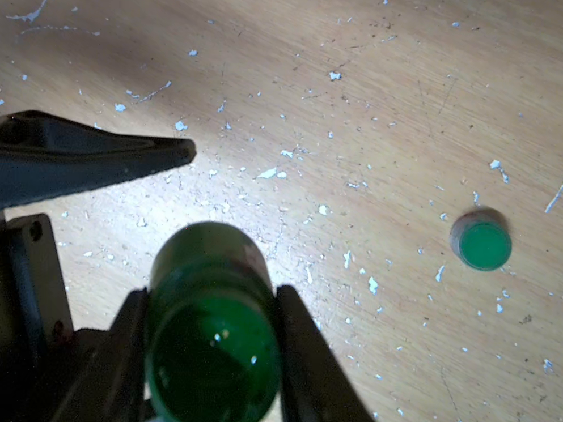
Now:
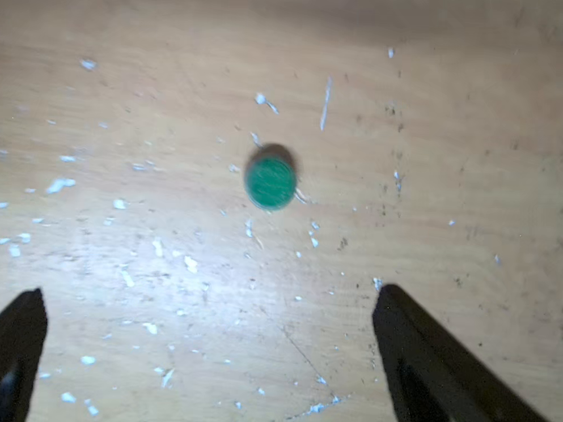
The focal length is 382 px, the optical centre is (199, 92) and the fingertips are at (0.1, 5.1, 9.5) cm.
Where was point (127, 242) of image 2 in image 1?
[319, 245]
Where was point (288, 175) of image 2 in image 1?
[496, 242]
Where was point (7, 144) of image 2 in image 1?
[234, 121]
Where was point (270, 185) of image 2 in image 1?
[475, 245]
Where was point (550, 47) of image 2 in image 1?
out of view
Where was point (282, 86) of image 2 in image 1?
[521, 160]
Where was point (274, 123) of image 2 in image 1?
[500, 190]
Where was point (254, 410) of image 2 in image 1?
out of view
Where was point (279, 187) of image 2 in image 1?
[483, 249]
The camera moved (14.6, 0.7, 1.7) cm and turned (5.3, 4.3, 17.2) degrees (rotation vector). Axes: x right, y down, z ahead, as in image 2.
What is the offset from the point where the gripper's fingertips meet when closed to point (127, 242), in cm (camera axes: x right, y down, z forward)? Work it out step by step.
Same point in image 1: (319, 245)
Lens distortion: small
Corrected for the turn = (319, 245) rotated by (-5.3, -4.3, -17.2) degrees = (338, 243)
Shift in x = 338 − 127 = 211 px
Pixels from centre = 338 − 199 = 139 px
Depth = (focal length × move right − pixels from centre × move ahead) / shift = (382 × 14.6 − 139 × 1.7) / 211 = (5577.2 − 236.3) / 211 = 5340.9 / 211 = 25.3 cm
Right of the camera ≈ -4.8 cm
Down from the camera ≈ 9.3 cm
From the fingertips = (right, down, depth) − fingertips = (-4.8, 9.3, 25.3) − (0.1, 5.1, 9.5) = (-4.9, 4.2, 15.8) cm
If I closed now, would that point be between the fingertips? no
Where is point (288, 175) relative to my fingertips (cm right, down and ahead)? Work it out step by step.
Same point in image 1: (496, 242)
Lens distortion: small
Corrected for the turn = (496, 242) rotated by (-5.3, -4.3, -17.2) degrees = (495, 184)
Shift in x = 495 − 288 = 207 px
Pixels from centre = 495 − 199 = 296 px
Depth = (focal length × move right − pixels from centre × move ahead) / shift = (382 × 14.6 − 296 × 1.7) / 207 = (5577.2 − 503.2) / 207 = 5074 / 207 = 24.5 cm
Right of the camera ≈ 5.7 cm
Down from the camera ≈ 5.0 cm
From the fingertips = (right, down, depth) − fingertips = (5.7, 5.0, 24.5) − (0.1, 5.1, 9.5) = (5.6, -0.1, 15.0) cm
If I closed now, would that point be between the fingertips? no
